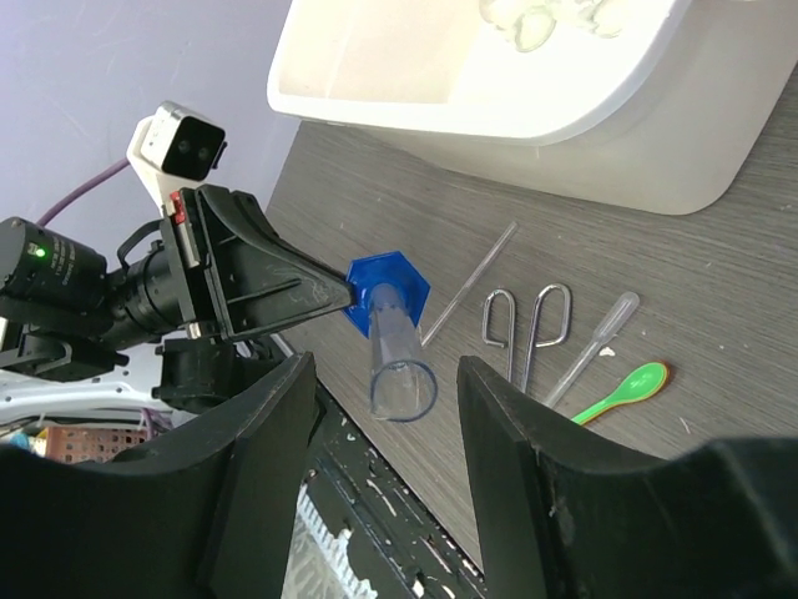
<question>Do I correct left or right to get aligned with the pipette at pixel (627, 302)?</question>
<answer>right</answer>
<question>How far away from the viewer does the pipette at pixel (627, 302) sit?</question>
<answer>12.8 in</answer>
